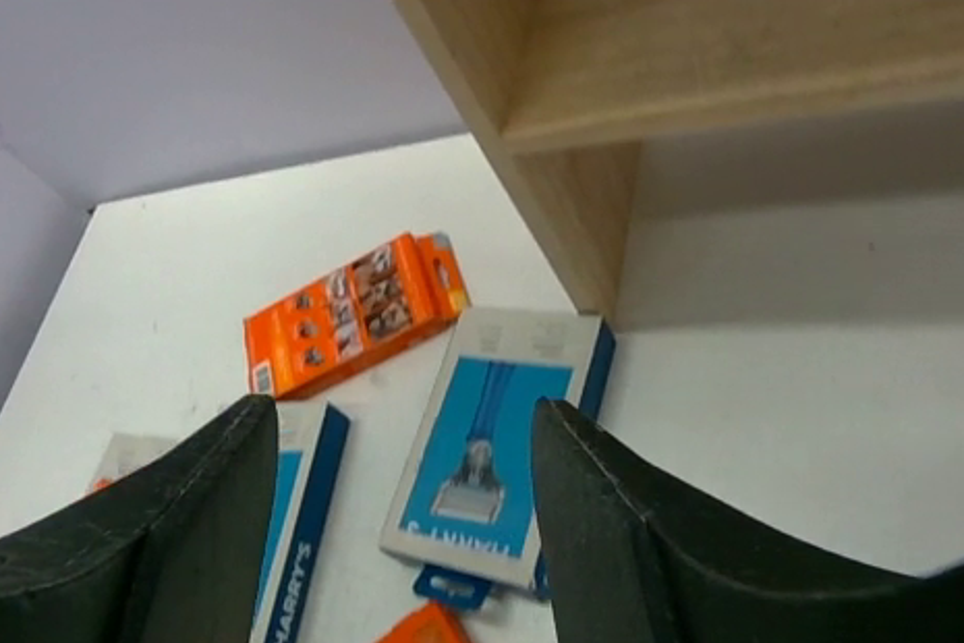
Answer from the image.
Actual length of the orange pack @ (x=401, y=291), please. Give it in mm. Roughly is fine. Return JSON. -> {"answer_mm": 199}
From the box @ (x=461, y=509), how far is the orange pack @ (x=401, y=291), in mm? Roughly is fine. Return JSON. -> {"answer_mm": 203}
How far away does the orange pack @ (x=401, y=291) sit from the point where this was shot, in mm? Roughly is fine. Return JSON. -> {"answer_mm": 671}
